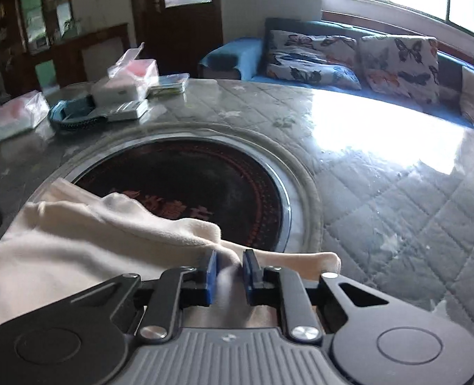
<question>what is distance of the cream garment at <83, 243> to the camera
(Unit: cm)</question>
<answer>17.6 centimetres.</answer>
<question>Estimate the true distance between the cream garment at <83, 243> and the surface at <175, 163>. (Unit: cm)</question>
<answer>13.4 centimetres.</answer>
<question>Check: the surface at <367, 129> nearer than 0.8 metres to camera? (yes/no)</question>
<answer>Yes.</answer>
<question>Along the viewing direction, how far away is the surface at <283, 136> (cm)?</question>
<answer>30.5 centimetres.</answer>
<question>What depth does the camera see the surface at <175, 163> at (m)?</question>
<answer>0.276 metres.</answer>
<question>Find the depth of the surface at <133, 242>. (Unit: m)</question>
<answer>0.173 metres.</answer>
